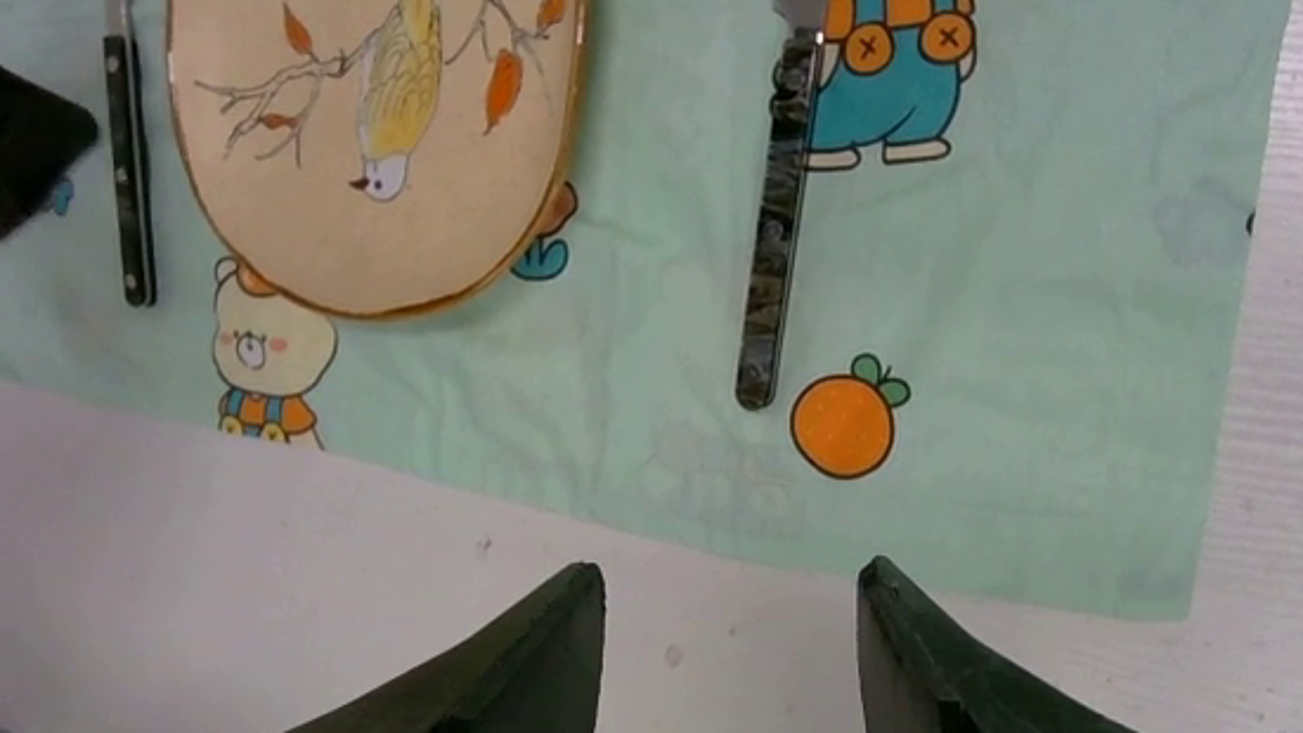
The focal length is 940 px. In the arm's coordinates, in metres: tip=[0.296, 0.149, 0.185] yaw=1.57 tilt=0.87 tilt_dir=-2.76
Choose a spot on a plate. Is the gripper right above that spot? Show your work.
Plate: pixel (374, 36)
Where the gripper would land: (947, 478)
Offset right in the picture ≈ -0.208 m
Offset up in the picture ≈ 0.159 m
Picture right, in the arm's axes = (cos(yaw), sin(yaw)) = (cos(1.57), sin(1.57)) = (0.001, 1.000)
Picture up, in the arm's axes = (-sin(yaw), cos(yaw)) = (-1.000, 0.001)
Move = offset right × picture right + offset up × picture up = -0.208 × (0.001, 1.000) + 0.159 × (-1.000, 0.001) = (-0.159, -0.208) m
New position = tip + move = (0.296, 0.149) + (-0.159, -0.208) = (0.137, -0.059) m
Distance to move = √((-0.159)² + (-0.208)²) = 0.262 m
Lined up (within 0.02 m)? 0.262 ≥ 0.02, so no
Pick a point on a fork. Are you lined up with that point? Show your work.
Fork: pixel (128, 100)
Where the gripper would land: (947, 478)
Offset right in the picture ≈ -0.355 m
Offset up in the picture ≈ 0.155 m
Picture right, in the arm's axes = (cos(yaw), sin(yaw)) = (cos(1.57), sin(1.57)) = (0.001, 1.000)
Picture up, in the arm's axes = (-sin(yaw), cos(yaw)) = (-1.000, 0.001)
Move = offset right × picture right + offset up × picture up = -0.355 × (0.001, 1.000) + 0.155 × (-1.000, 0.001) = (-0.155, -0.355) m
New position = tip + move = (0.296, 0.149) + (-0.155, -0.355) = (0.141, -0.206) m
Distance to move = √((-0.155)² + (-0.355)²) = 0.387 m
Lined up (within 0.02 m)? 0.387 ≥ 0.02, so no
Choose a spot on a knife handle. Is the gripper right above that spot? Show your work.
Knife handle: pixel (795, 76)
Where the gripper would land: (947, 478)
Offset right in the picture ≈ -0.044 m
Offset up in the picture ≈ 0.123 m
Picture right, in the arm's axes = (cos(yaw), sin(yaw)) = (cos(1.57), sin(1.57)) = (0.001, 1.000)
Picture up, in the arm's axes = (-sin(yaw), cos(yaw)) = (-1.000, 0.001)
Move = offset right × picture right + offset up × picture up = -0.044 × (0.001, 1.000) + 0.123 × (-1.000, 0.001) = (-0.123, -0.044) m
New position = tip + move = (0.296, 0.149) + (-0.123, -0.044) = (0.173, 0.105) m
Distance to move = √((-0.123)² + (-0.044)²) = 0.131 m
Lined up (within 0.02 m)? 0.131 ≥ 0.02, so no
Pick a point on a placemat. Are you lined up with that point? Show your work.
Placemat: pixel (1044, 131)
Where the gripper would land: (947, 478)
Offset right in the picture ≈ 0.029 m
Offset up in the picture ≈ 0.101 m
Picture right, in the arm's axes = (cos(yaw), sin(yaw)) = (cos(1.57), sin(1.57)) = (0.001, 1.000)
Picture up, in the arm's axes = (-sin(yaw), cos(yaw)) = (-1.000, 0.001)
Move = offset right × picture right + offset up × picture up = 0.029 × (0.001, 1.000) + 0.101 × (-1.000, 0.001) = (-0.101, 0.029) m
New position = tip + move = (0.296, 0.149) + (-0.101, 0.029) = (0.195, 0.178) m
Distance to move = √((-0.101)² + 0.029²) = 0.105 m
Lined up (within 0.02 m)? 0.105 ≥ 0.02, so no
